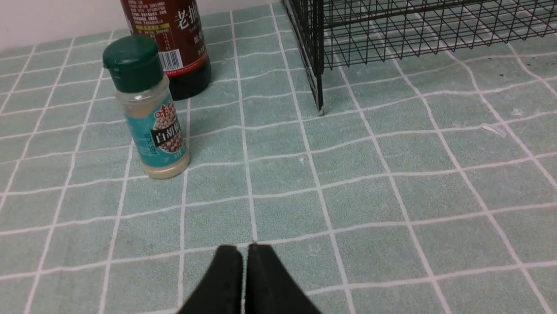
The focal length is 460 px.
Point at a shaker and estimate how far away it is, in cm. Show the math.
Position in the image: (150, 108)
Opposite edges: (124, 38), (171, 177)
Size in pixels = √((171 − 124)² + (177 − 38)²) = 147 px
Physical size ≈ 10.6 cm
Depth = focal length × physical size / size in pixels = 460 × 10.6 / 147 = 33.2 cm
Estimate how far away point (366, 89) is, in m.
0.40
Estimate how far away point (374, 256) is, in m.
0.27
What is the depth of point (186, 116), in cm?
40.7
